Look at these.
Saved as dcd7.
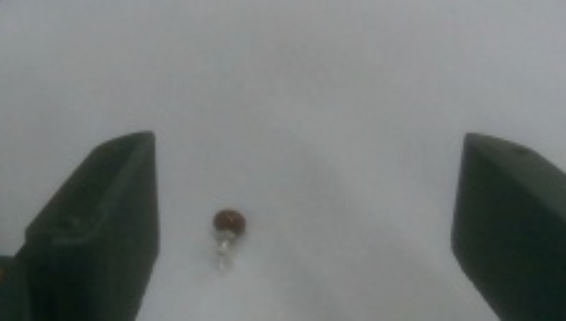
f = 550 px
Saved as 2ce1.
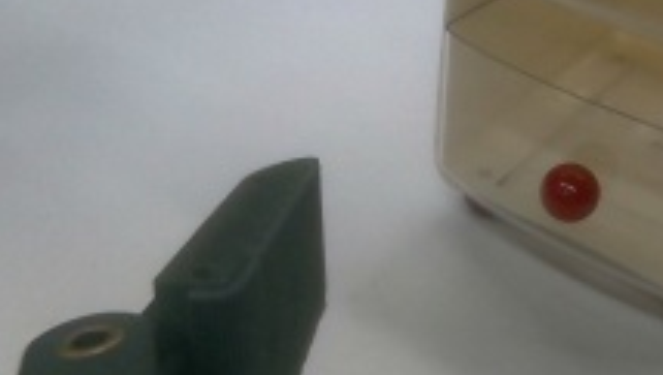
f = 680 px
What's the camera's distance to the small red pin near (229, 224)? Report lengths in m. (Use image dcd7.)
0.192 meters
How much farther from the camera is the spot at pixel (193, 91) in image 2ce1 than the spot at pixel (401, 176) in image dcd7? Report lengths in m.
0.148 meters
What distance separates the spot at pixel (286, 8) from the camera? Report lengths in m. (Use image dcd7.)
0.262 meters
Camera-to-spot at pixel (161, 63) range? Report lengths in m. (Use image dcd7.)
0.253 meters
